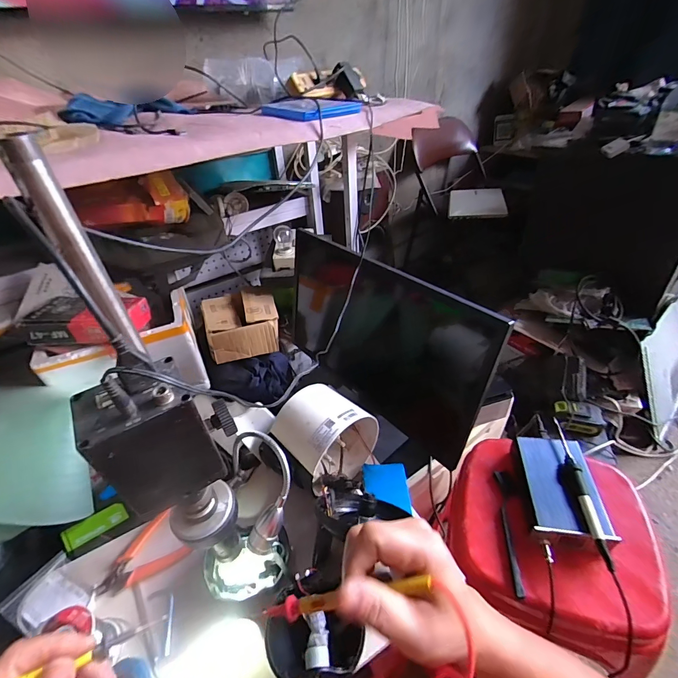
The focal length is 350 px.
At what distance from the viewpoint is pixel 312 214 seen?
126.5 centimetres

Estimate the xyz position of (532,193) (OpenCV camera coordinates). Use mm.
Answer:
(755, -568, 1380)

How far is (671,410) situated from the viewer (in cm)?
108.5

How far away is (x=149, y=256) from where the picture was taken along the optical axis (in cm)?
90.9

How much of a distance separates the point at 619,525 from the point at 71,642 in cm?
64.4

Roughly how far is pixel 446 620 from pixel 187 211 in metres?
1.055

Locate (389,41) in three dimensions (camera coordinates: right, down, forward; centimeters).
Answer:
(20.7, -121.8, 144.9)

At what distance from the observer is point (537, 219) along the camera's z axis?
136.0 centimetres

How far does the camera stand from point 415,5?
1417 millimetres

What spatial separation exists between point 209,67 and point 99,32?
0.272 m

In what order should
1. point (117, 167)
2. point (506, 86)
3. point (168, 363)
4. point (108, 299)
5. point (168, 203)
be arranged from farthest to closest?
point (506, 86), point (168, 203), point (117, 167), point (108, 299), point (168, 363)

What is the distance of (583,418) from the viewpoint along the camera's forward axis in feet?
3.062

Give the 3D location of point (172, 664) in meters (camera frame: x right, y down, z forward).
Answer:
(-0.194, 0.378, 0.411)

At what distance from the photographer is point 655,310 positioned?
1155 millimetres

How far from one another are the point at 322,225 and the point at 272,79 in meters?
0.530

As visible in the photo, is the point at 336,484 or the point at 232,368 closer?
the point at 336,484

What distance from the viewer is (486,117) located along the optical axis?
6.663ft

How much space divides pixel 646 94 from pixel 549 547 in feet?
6.760

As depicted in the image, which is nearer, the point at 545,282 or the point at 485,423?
the point at 485,423

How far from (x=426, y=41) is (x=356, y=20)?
0.348 m

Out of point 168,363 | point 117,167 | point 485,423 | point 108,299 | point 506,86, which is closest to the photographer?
point 168,363

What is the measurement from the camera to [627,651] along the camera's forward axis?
1.409 feet

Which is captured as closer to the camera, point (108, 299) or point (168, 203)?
point (108, 299)
